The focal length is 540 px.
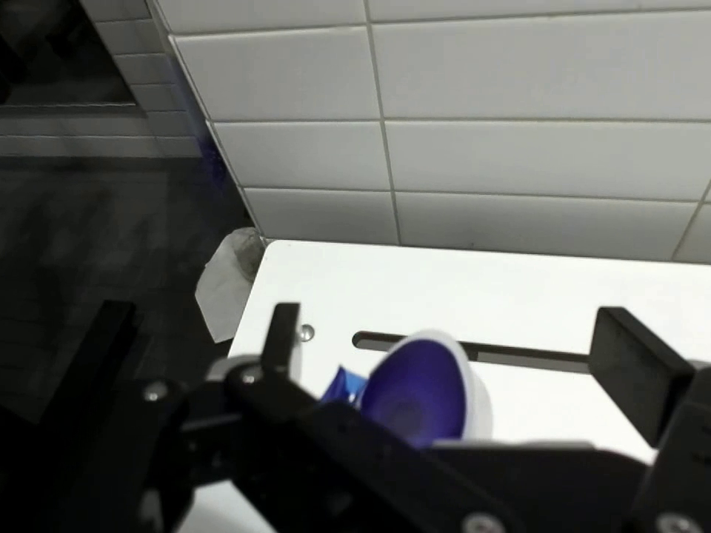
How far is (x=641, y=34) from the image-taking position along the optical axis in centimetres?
31.1

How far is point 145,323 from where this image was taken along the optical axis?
1.074 m

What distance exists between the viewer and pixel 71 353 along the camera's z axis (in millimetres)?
1064

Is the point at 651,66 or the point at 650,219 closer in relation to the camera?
the point at 651,66

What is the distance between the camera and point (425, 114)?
15.12 inches

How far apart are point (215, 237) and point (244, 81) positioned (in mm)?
827

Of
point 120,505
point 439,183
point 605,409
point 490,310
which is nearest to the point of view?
point 120,505

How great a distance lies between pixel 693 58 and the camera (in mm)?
316

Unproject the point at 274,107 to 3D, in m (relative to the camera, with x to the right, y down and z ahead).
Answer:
(-0.061, -0.119, 0.405)

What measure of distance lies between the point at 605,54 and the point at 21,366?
3.758ft

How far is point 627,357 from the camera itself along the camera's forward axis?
14.2 centimetres

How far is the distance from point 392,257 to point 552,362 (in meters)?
0.146

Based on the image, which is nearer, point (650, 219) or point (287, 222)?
point (650, 219)

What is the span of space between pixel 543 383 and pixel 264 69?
0.287 m

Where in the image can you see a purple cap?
[419, 385]

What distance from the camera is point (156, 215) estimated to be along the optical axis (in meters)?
1.270

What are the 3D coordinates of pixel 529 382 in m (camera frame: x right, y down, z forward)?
(0.117, 0.078, 0.366)

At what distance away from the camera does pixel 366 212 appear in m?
0.480
